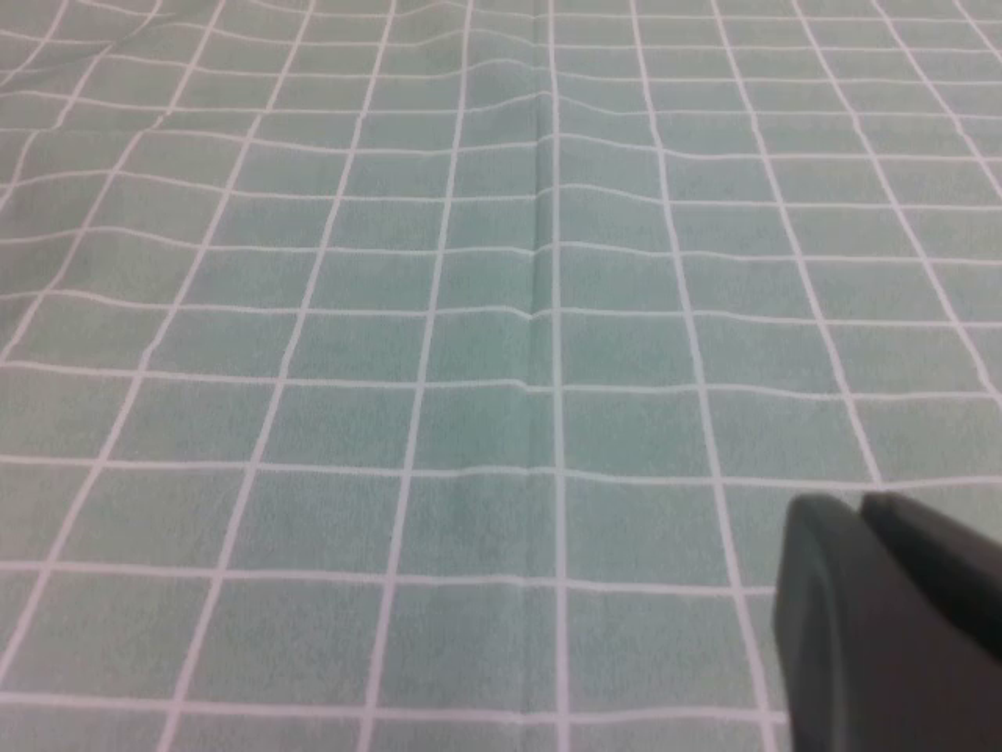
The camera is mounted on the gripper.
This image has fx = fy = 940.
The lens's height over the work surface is 21.8 centimeters.
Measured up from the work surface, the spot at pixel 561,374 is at 0.0 centimeters.
